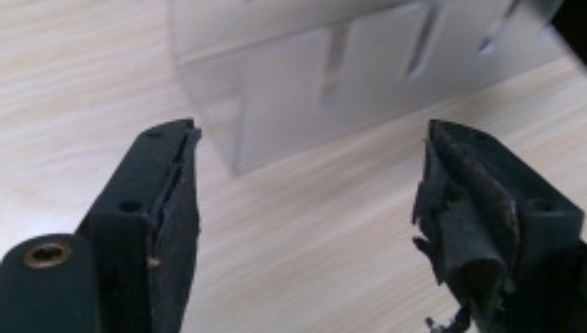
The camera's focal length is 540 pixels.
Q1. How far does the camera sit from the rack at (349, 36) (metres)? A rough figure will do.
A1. 0.17 m

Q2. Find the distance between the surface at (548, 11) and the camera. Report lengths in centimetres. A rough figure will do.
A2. 23 cm

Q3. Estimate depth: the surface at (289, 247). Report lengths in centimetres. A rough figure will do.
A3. 20 cm

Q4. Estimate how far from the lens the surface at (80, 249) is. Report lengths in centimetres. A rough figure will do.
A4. 7 cm

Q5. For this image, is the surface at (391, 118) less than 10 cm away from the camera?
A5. Nope

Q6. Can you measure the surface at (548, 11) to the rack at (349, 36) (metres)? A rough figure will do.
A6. 0.11 m

